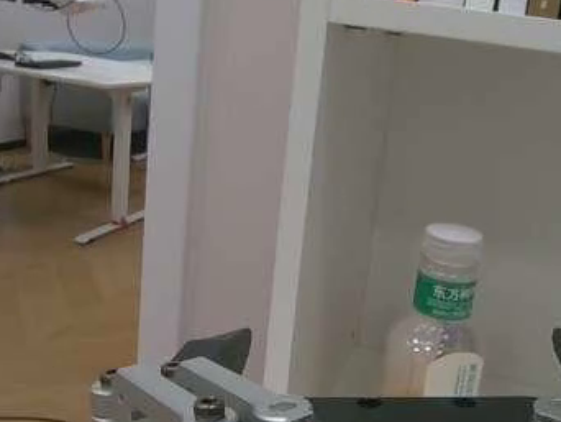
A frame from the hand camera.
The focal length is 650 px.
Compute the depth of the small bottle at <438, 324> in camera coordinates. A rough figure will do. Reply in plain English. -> In camera coordinates, the small bottle at <438, 324> has a depth of 43 centimetres.
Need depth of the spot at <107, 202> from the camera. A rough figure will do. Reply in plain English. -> The spot at <107, 202> has a depth from the camera of 364 centimetres.
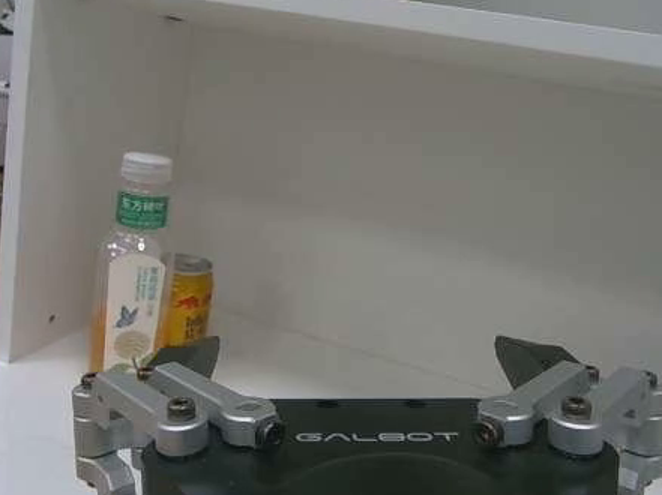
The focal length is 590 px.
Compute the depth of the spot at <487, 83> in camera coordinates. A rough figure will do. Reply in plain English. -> In camera coordinates, the spot at <487, 83> has a depth of 58 centimetres.
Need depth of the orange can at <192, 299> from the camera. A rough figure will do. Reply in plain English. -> The orange can at <192, 299> has a depth from the camera of 57 centimetres.
